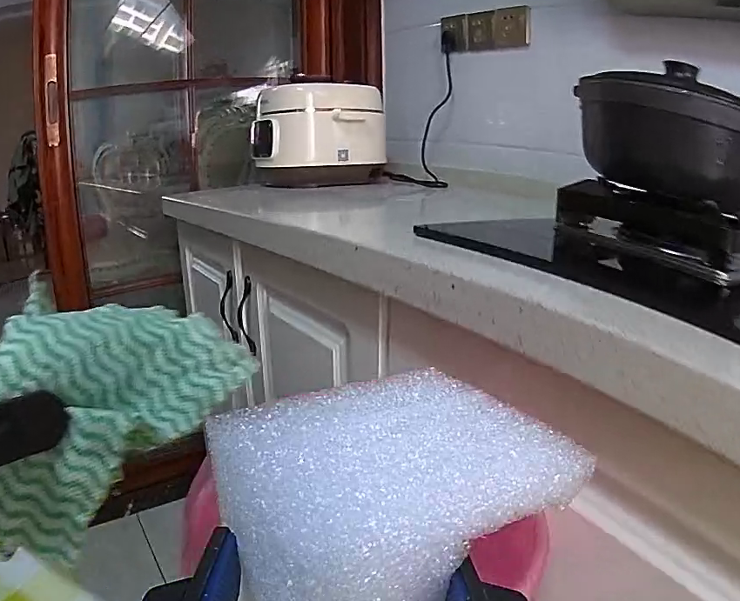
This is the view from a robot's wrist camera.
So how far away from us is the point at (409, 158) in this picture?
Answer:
Close to 1324 mm.
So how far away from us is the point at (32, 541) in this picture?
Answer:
Close to 135 mm.
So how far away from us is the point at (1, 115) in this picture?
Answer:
Close to 3967 mm.
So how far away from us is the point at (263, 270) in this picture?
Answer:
Close to 751 mm.
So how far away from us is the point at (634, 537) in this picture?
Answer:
Close to 309 mm.
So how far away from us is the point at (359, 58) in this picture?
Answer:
Close to 1350 mm.
